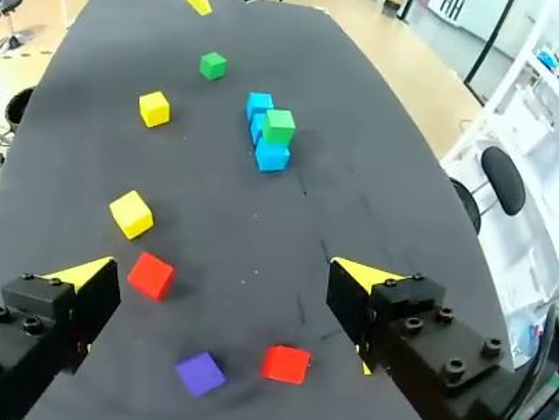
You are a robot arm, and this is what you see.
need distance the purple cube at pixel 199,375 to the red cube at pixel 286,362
0.07 metres
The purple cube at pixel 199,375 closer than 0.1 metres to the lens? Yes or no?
no
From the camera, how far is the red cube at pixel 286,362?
0.22 metres
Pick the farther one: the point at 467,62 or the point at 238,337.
the point at 467,62
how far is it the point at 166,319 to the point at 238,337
0.07 metres
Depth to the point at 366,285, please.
0.09 metres
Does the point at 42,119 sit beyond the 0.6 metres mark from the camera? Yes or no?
no
